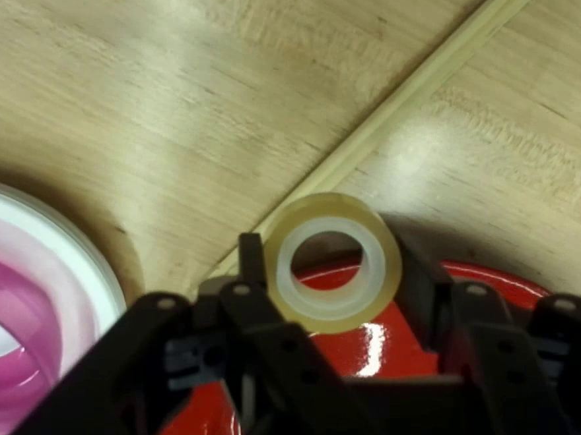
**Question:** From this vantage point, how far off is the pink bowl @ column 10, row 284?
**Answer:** Approx. 0.216m

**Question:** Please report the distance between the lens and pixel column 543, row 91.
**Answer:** Approx. 0.223m

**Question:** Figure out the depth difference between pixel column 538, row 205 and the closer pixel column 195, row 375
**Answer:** Approx. 0.128m

